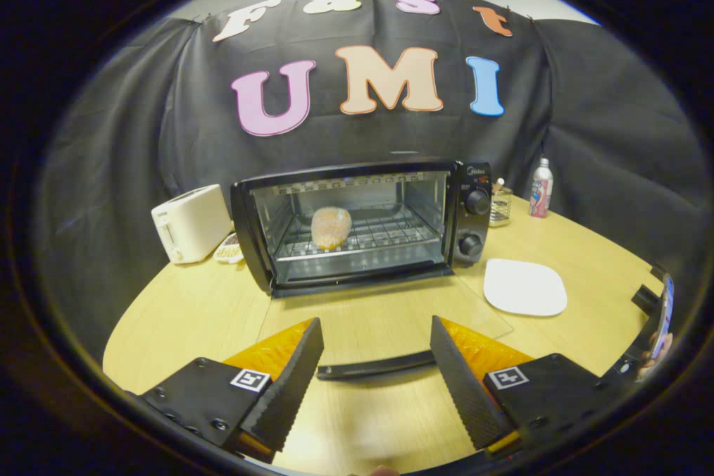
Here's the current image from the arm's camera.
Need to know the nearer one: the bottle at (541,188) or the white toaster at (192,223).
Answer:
The white toaster is nearer.
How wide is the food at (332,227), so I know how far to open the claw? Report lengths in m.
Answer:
Around 0.057 meters, I'd say.
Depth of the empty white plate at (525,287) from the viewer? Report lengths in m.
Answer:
Depth: 0.302 meters.
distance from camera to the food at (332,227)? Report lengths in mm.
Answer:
Somewhere near 314 millimeters.
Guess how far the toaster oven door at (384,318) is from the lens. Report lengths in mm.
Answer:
About 286 millimeters from the camera.
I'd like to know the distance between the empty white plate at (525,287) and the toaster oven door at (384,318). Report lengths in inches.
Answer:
I'd say 8.9 inches.
